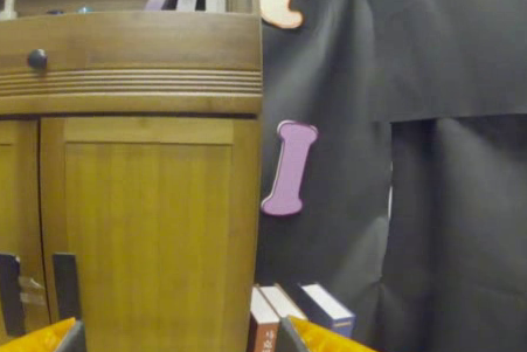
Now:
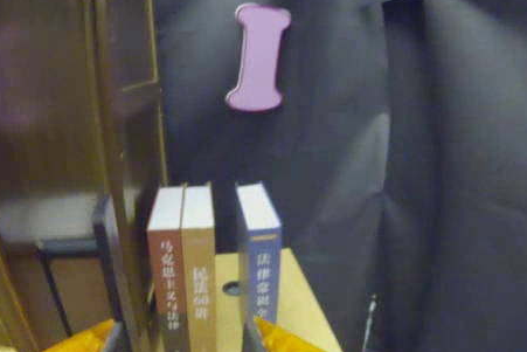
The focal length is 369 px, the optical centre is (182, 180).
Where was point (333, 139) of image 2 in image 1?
[340, 238]
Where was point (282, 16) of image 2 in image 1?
[311, 132]
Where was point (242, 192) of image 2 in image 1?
[308, 291]
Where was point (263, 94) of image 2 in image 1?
[289, 201]
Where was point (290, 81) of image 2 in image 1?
[310, 189]
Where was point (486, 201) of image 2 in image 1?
[477, 290]
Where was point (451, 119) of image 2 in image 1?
[450, 226]
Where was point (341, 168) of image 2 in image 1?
[344, 263]
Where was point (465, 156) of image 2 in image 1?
[460, 255]
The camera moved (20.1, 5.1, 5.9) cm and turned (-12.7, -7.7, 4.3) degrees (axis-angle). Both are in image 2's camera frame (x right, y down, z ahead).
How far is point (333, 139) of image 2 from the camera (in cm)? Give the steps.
In image 1: (340, 238)
Lens distortion: too large to triangulate
Estimated depth ≈ 82.3 cm
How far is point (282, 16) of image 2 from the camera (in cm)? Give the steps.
In image 1: (311, 132)
Lens distortion: too large to triangulate
Estimated depth ≈ 71.9 cm
